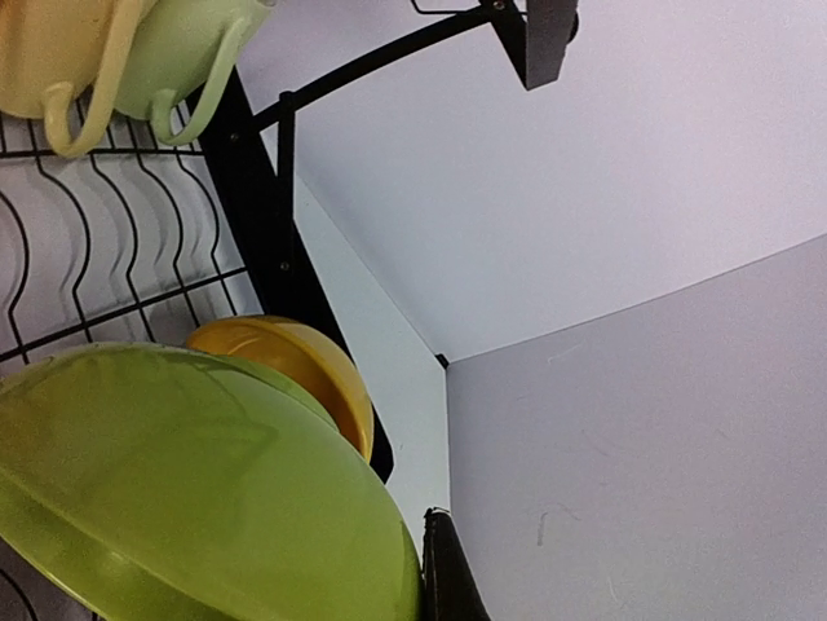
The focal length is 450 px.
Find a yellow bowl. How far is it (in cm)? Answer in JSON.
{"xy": [291, 348], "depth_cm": 18.5}
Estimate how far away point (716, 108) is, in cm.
39.8
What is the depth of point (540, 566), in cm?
47.1
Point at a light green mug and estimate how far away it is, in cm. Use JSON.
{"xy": [188, 44], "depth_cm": 18.2}
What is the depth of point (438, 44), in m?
0.379
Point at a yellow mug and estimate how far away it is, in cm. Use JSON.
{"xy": [61, 45], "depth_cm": 12.1}
